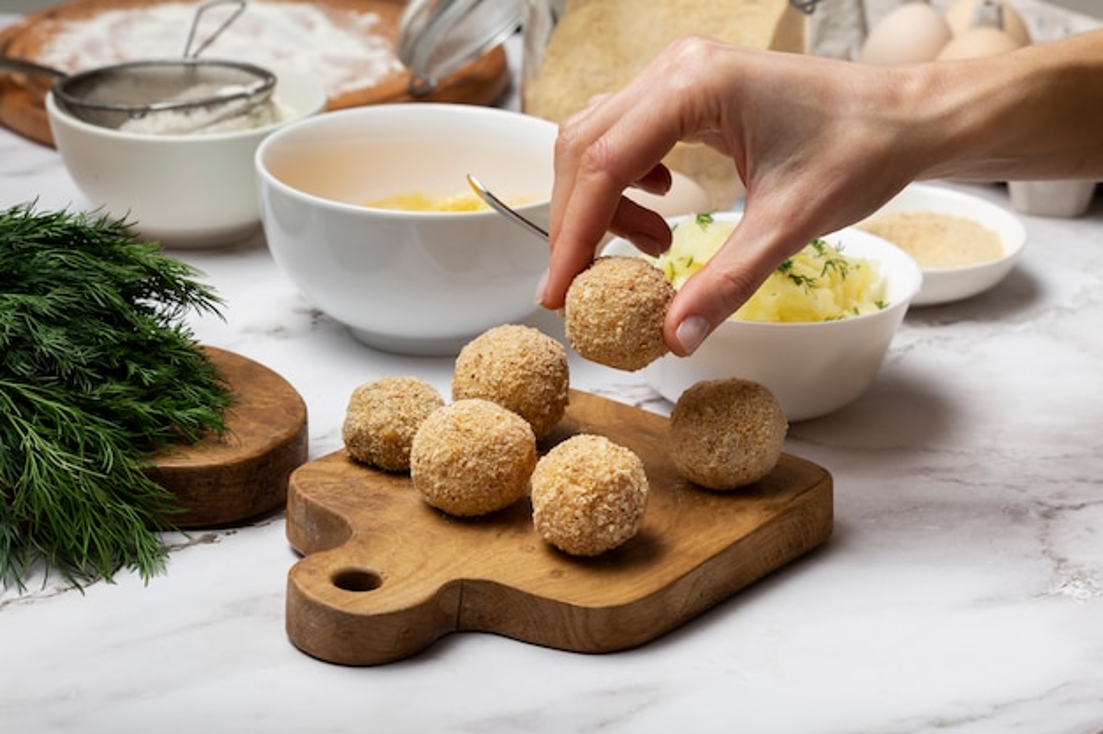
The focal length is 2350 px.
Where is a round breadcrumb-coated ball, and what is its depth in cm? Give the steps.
Pixel: (589, 495)
Endpoints: (561, 550), (614, 444)
Size in the image = √((614 − 561)² + (550 − 444)²) = 119 px
Physical size ≈ 4.3 cm
Distance = focal length × physical size / size in the image = 2350 × 4.3 / 119 = 84.9 cm
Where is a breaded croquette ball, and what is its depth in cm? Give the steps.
Pixel: (473, 458)
Endpoints: (411, 474), (534, 440)
Size in the image = √((534 − 411)² + (474 − 440)²) = 128 px
Physical size ≈ 4.8 cm
Distance = focal length × physical size / size in the image = 2350 × 4.8 / 128 = 88.1 cm
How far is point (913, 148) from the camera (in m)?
0.90
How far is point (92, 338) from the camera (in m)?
0.92
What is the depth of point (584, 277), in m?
0.91
